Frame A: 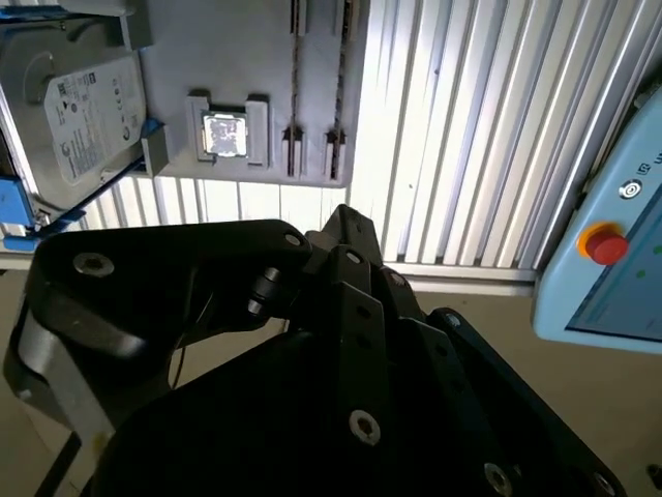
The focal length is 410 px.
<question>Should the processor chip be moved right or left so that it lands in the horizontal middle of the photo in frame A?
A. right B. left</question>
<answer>A</answer>
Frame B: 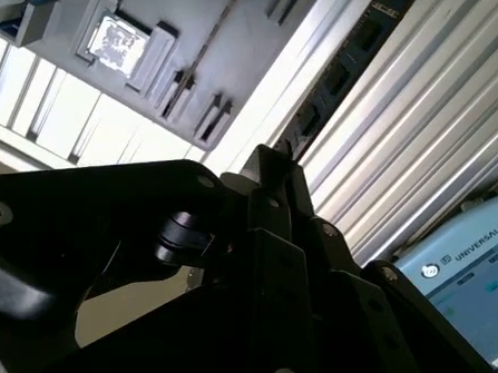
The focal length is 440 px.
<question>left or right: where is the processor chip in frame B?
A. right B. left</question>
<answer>B</answer>
